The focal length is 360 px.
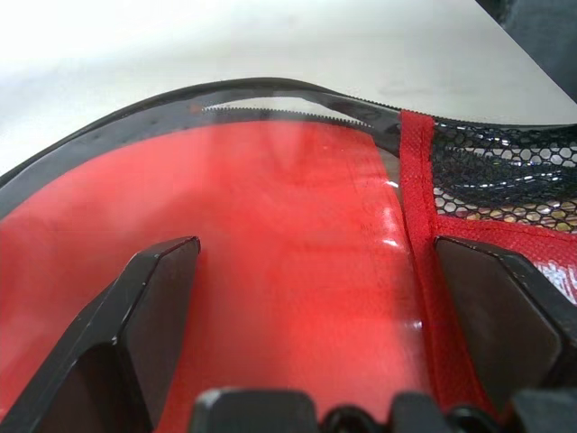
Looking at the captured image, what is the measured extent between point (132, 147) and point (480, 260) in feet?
0.41

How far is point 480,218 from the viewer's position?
109 millimetres

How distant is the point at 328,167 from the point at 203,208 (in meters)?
0.05

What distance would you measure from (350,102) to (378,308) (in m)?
0.08

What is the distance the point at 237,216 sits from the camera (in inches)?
4.64

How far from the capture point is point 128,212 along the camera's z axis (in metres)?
0.12

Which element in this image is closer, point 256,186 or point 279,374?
point 279,374

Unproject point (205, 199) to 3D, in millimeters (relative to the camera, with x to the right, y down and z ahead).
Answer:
(-30, -6, 123)

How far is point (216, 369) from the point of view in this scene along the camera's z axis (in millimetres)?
91

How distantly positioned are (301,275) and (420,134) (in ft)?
0.21

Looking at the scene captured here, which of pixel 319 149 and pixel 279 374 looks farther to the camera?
pixel 319 149

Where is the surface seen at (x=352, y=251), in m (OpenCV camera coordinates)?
(0.018, 0.010, 0.107)

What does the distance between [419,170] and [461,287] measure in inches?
1.73

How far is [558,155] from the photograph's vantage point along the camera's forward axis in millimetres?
119

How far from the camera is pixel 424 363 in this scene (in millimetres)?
88

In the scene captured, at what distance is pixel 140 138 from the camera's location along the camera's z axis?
14.3 cm

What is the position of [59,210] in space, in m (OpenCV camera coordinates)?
(-0.079, -0.002, 0.121)

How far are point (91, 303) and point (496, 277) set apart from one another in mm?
80

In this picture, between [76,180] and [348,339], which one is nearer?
[348,339]

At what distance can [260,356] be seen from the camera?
0.09 m

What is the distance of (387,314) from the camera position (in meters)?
0.10
